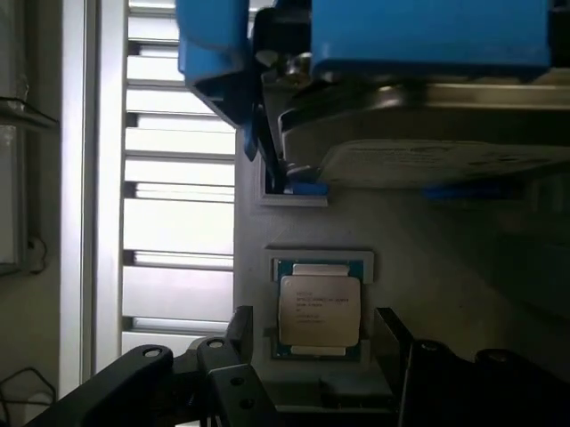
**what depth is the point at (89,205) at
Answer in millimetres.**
about 204 millimetres

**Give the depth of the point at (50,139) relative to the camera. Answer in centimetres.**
about 100.8 centimetres

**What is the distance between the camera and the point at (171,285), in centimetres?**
about 20.4 centimetres

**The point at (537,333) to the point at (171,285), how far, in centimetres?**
about 20.8 centimetres

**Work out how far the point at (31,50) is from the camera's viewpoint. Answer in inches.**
about 38.0 inches

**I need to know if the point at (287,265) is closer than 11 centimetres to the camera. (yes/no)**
no

